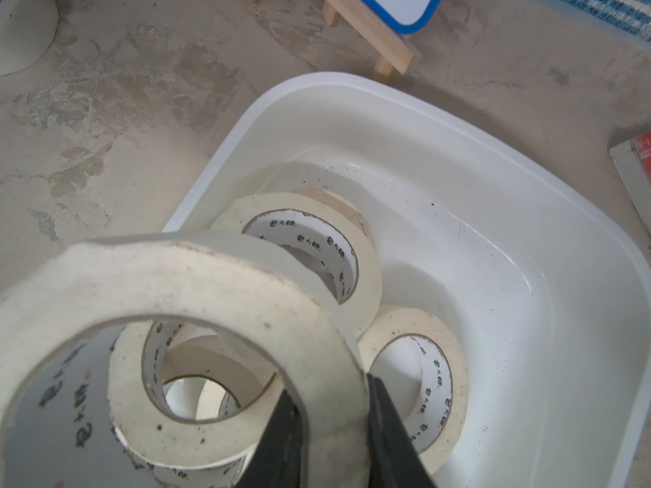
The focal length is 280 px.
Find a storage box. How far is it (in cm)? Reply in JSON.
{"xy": [524, 256], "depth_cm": 27.5}
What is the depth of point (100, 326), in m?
0.071
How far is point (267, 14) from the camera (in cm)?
32.0
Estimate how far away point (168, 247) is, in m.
0.067
